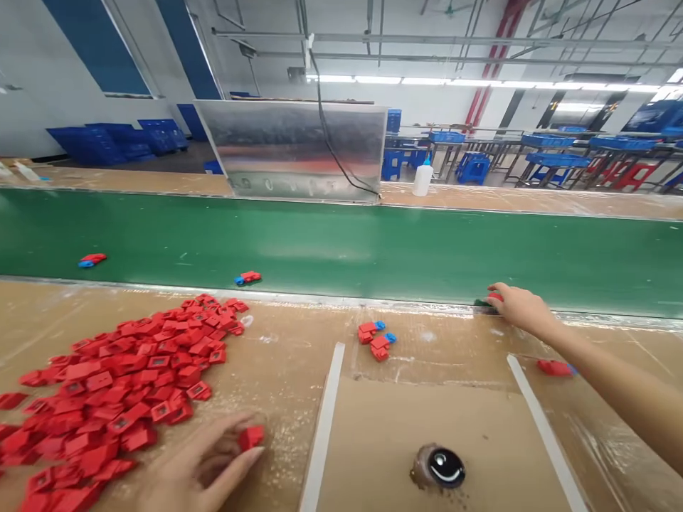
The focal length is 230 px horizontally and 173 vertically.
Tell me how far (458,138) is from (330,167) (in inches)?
109.48

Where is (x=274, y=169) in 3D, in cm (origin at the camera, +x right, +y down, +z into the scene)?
(-24.6, -42.4, 87.9)

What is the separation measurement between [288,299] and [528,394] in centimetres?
43.3

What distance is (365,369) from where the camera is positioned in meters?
0.330

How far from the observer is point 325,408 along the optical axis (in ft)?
0.951

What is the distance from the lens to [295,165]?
0.849m

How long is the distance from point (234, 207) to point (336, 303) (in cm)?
74.3

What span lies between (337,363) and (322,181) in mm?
813

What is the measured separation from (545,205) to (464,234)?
496 millimetres

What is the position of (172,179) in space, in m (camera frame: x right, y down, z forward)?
(-0.826, -0.496, 1.202)

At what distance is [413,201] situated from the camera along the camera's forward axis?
94.8cm

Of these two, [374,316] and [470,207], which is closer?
[374,316]

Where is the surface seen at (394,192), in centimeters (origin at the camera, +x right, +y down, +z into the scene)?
(24.6, -38.2, 103.2)

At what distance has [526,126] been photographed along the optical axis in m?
7.613

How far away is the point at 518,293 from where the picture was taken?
0.369 meters

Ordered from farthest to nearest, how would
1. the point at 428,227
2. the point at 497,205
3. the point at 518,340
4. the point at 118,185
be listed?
the point at 118,185, the point at 497,205, the point at 428,227, the point at 518,340

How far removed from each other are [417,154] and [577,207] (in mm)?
4051

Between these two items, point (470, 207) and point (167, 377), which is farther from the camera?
point (470, 207)

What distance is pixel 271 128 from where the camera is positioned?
0.760 meters

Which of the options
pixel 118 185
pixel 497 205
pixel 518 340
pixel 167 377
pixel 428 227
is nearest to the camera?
pixel 167 377

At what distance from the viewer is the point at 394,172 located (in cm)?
353.0

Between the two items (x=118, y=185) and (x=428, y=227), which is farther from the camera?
(x=118, y=185)

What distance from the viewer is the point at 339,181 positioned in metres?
0.875
